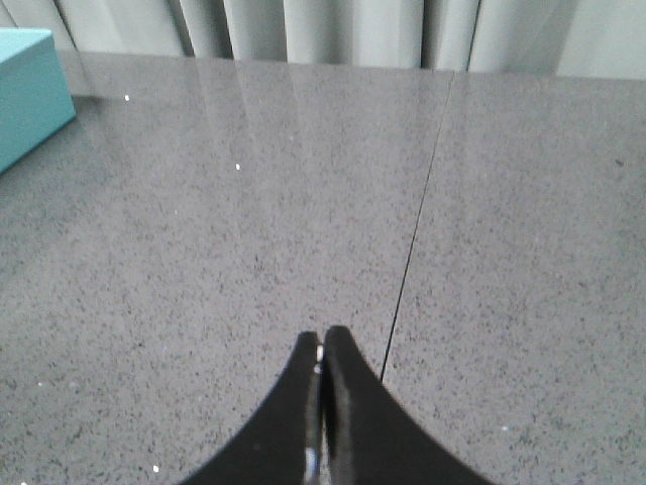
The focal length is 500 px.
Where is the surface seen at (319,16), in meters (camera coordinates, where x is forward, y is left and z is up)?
(0.669, 0.001, 0.286)

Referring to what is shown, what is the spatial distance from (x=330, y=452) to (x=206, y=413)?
229 mm

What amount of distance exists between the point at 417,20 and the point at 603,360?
1.535ft

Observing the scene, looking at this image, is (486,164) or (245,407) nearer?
(245,407)

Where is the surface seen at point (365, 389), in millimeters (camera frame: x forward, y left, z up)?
(85, -8, -27)

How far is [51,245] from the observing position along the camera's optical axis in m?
0.43

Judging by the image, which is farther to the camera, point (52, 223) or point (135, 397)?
point (52, 223)

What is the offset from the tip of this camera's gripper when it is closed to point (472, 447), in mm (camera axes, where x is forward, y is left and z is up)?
(159, -81, -87)

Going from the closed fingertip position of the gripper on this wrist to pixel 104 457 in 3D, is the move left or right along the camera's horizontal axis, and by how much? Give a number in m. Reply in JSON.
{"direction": "left", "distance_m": 0.126}

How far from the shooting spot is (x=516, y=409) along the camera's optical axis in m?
0.29

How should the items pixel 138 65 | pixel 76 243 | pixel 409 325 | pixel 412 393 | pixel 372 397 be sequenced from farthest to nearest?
pixel 138 65
pixel 76 243
pixel 409 325
pixel 412 393
pixel 372 397

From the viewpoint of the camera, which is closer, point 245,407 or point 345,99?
point 245,407

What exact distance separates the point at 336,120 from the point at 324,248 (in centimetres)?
21.2

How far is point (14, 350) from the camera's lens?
34.9 centimetres

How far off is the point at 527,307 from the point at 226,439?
215mm

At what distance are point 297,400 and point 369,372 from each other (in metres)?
0.02

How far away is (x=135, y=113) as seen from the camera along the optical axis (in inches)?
24.08

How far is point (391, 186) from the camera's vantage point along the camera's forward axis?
1.518ft

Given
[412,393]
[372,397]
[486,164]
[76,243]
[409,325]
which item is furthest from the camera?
[486,164]

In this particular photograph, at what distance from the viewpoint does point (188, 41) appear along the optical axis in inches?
29.74

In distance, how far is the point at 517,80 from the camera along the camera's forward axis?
1.988ft

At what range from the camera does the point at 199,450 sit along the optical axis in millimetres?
285

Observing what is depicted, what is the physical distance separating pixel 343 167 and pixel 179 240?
17.4cm

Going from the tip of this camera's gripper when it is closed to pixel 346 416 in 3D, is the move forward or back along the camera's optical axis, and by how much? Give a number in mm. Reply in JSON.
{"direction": "back", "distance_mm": 39}

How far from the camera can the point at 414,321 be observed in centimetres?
34.3

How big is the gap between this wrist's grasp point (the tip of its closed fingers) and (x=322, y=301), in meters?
0.25

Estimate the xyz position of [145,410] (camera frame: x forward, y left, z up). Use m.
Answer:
(0.307, 0.107, -0.110)
